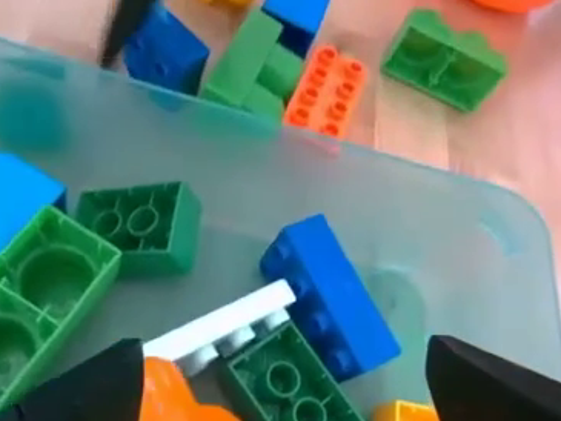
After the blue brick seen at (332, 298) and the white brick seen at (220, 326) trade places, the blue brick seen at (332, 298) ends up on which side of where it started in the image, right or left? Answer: left
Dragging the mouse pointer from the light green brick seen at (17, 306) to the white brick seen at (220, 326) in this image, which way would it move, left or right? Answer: right
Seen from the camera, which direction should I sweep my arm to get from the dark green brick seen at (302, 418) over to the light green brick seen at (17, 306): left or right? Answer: left
